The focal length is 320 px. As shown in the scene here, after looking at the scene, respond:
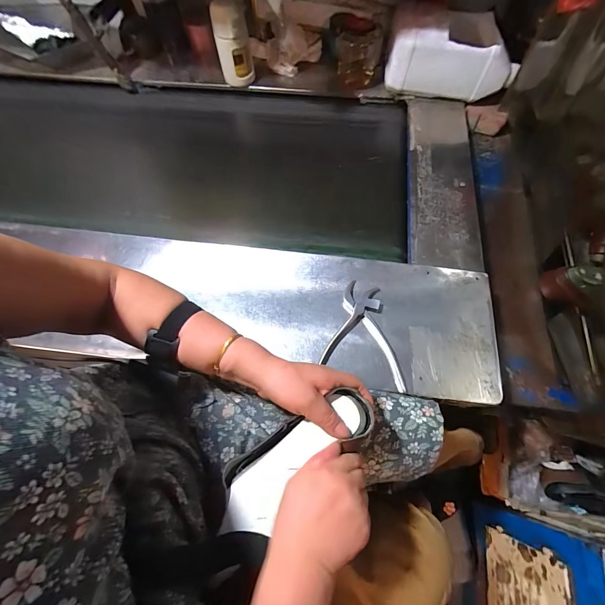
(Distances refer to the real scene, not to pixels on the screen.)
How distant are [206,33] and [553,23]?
0.766 metres

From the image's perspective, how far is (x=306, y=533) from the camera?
11.24 inches

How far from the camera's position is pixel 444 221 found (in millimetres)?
607

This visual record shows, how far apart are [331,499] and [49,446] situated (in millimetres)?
227

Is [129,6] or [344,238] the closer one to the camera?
[344,238]

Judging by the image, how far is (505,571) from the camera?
69.4 cm

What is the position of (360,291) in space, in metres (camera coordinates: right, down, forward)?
(0.099, -0.018, 0.536)

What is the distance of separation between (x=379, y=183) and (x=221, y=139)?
1.367ft

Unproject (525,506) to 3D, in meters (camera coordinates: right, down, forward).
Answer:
(0.539, 0.492, 0.748)

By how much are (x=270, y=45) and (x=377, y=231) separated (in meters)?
0.635

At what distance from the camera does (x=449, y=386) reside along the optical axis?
0.464 meters

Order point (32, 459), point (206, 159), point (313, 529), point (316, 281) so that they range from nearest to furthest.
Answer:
point (32, 459) → point (313, 529) → point (316, 281) → point (206, 159)

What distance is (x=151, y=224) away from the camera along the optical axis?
0.662 metres

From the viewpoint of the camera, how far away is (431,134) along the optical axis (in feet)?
2.670

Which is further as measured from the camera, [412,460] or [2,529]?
[412,460]

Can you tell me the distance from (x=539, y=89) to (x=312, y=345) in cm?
77.2

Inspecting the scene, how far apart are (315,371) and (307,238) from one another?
323 mm

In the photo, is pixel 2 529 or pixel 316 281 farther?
pixel 316 281

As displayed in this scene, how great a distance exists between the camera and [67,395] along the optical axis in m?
0.231

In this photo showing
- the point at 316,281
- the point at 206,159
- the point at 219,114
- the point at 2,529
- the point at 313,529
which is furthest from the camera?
the point at 206,159

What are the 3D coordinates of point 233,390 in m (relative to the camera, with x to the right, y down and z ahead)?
(-0.094, 0.122, 0.448)

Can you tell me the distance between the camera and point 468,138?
809mm

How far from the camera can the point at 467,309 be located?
0.517 meters
